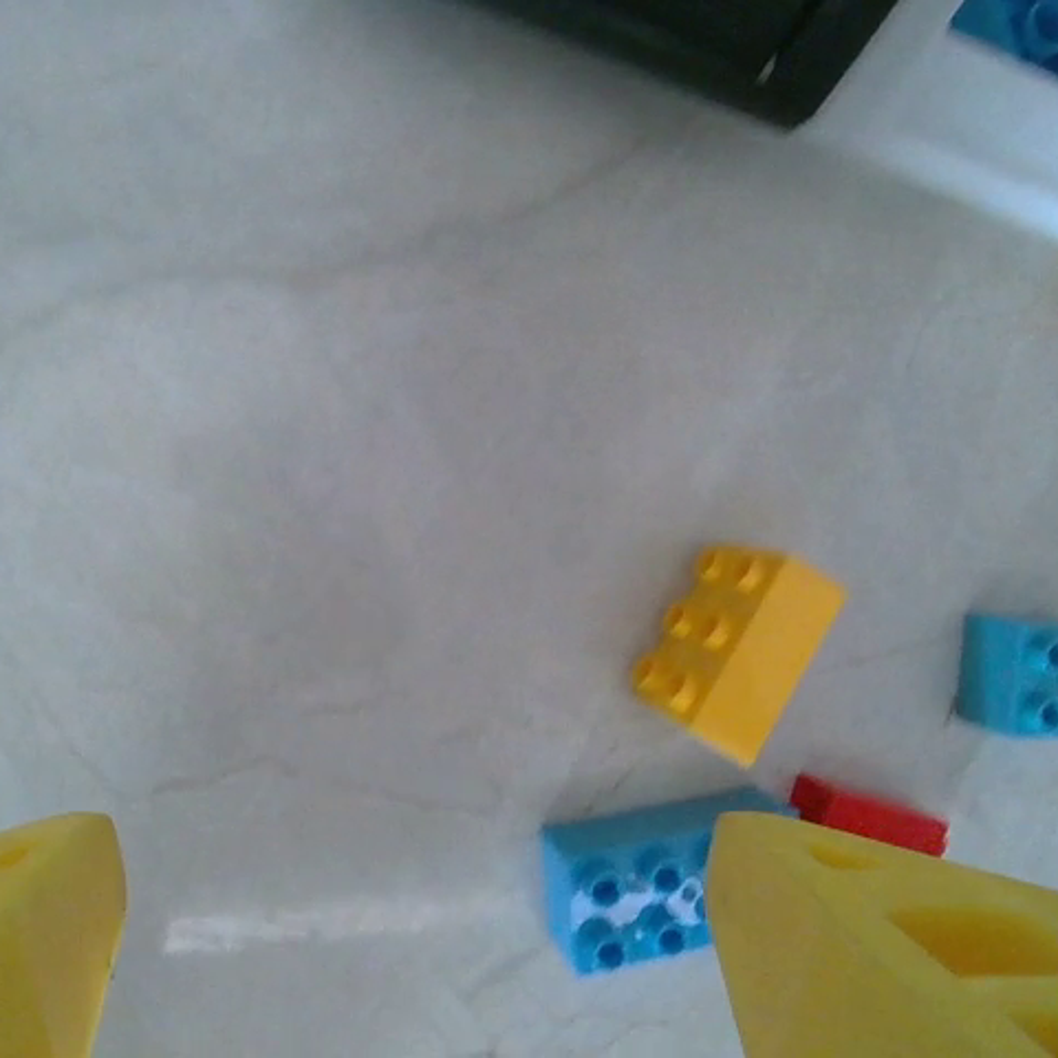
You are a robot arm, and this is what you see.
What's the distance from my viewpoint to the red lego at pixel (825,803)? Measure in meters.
Its depth is about 0.229 m.
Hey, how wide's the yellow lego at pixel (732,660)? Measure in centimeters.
I'd say 3.5 cm.
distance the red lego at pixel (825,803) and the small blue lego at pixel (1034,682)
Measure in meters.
Approximately 0.066 m.
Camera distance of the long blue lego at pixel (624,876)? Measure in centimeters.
About 21.1 cm from the camera.
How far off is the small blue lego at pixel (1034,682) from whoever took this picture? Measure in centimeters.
The small blue lego at pixel (1034,682) sits about 23.1 cm away.
